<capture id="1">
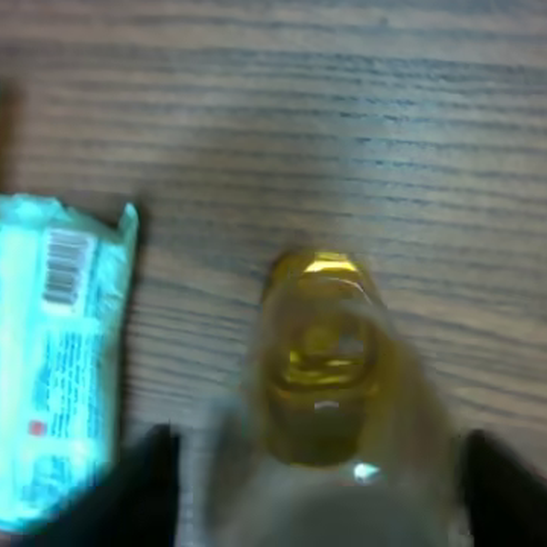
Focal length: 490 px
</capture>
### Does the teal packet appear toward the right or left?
left

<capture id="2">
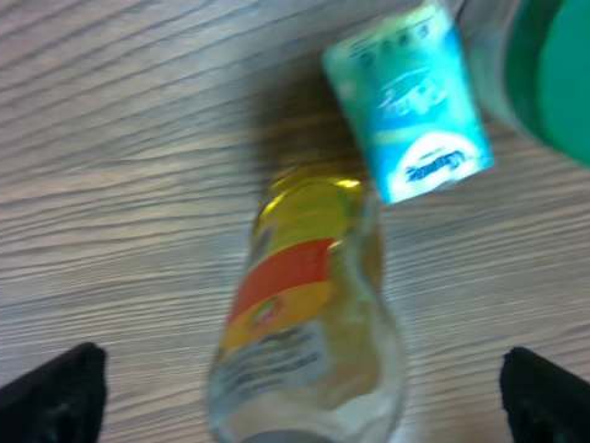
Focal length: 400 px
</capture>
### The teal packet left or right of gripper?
right

